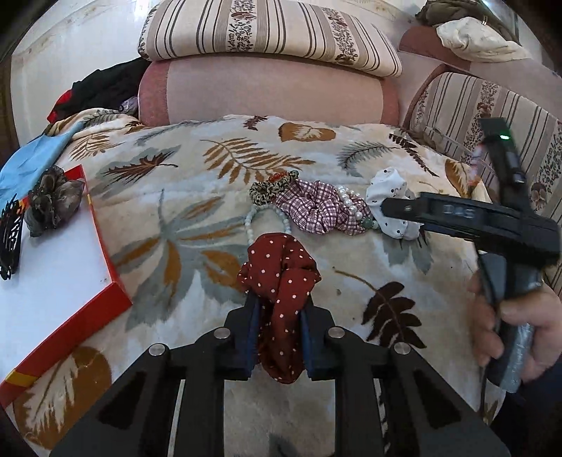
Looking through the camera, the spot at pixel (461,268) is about 19.2 centimeters away.
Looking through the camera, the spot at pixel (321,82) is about 46.9 centimeters away.
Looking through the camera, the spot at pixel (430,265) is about 19.3 centimeters away.
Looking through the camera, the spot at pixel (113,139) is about 33.5 centimeters away.
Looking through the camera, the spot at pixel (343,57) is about 39.8 centimeters away.
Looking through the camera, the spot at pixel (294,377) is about 9.0 centimeters away.
